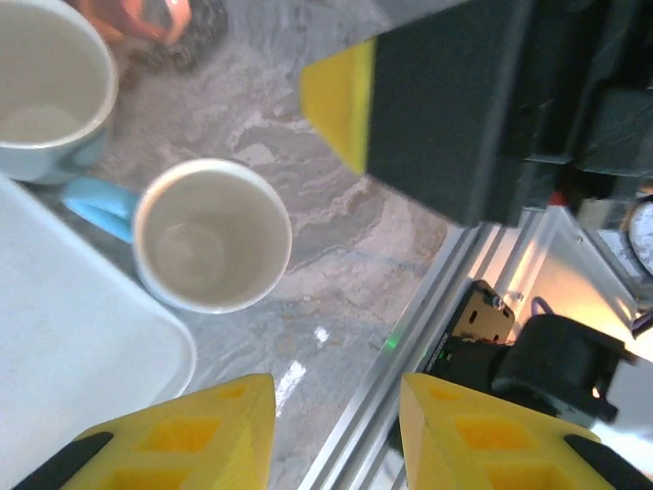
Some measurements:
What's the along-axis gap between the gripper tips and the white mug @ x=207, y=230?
21.6 centimetres

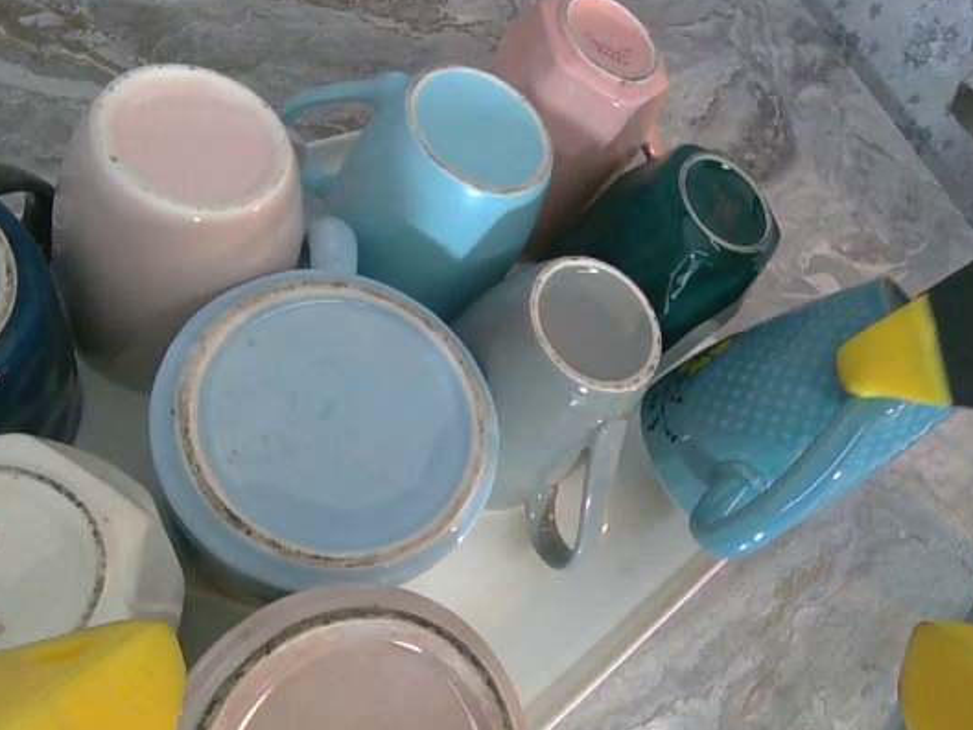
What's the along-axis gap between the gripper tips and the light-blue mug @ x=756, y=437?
16.4 centimetres

